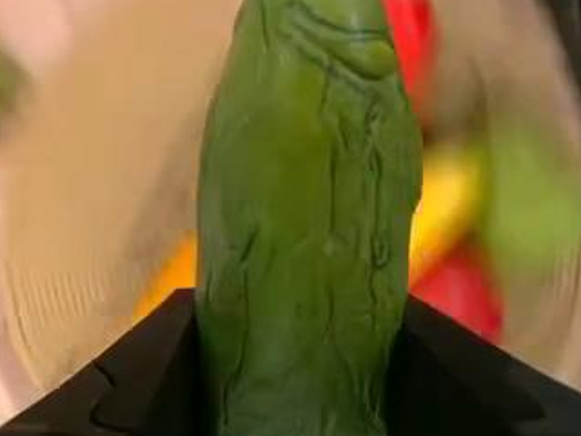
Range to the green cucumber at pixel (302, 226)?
7.9 cm.
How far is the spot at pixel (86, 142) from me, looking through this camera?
36.0 cm.
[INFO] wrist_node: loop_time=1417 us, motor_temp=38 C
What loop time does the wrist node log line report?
The log line reports a loop time of 1417 us.
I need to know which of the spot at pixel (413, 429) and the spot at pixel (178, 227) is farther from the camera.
The spot at pixel (178, 227).
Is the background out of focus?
Yes, it's blurry.
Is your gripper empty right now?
No, there is a long green vegetable held in the gripper.
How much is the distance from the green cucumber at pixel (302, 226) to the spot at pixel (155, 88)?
31.1 cm.
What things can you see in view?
A green vegetable, dark gripper fingers, a round tan container, and blurry red, yellow, orange and green items.
